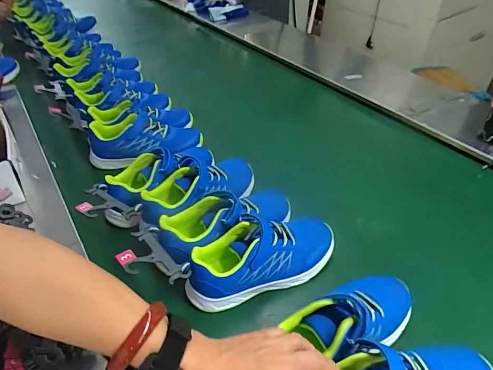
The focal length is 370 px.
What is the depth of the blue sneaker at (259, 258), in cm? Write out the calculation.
Edges: (185, 284), (333, 233)
Actual size across the view: about 23.0 cm
Size in pixels = sqrt((333 - 185)^2 + (284 - 233)^2) = 157 px
Distance = focal length * actual size / size in pixels = 370 * 23.0 / 157 = 54.2 cm
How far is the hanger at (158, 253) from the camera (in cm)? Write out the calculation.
Edges: (139, 225), (189, 276)
Actual size across the view: about 9.6 cm
Size in pixels = sqrt((189 - 139)^2 + (276 - 225)^2) = 71 px
Distance = focal length * actual size / size in pixels = 370 * 9.6 / 71 = 50.0 cm
